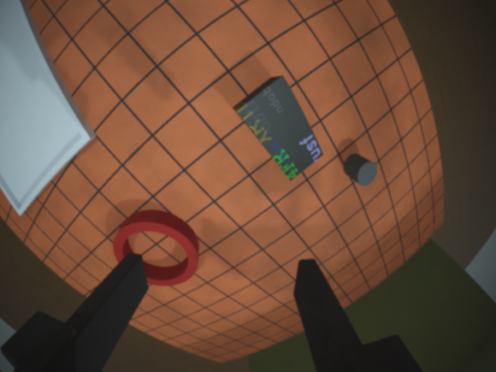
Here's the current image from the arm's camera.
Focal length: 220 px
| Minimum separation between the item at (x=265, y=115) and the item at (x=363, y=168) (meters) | 0.031 |
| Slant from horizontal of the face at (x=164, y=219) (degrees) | 90 |
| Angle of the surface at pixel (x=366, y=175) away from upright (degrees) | 90 |
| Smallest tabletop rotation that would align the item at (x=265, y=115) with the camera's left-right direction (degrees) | 52 |
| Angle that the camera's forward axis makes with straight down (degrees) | 27 |
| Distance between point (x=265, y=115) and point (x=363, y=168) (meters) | 0.117 |
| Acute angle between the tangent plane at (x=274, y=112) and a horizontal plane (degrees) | 20 |
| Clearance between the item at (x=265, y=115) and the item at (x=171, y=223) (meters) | 0.116 |
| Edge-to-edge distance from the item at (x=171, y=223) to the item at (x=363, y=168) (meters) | 0.184 |
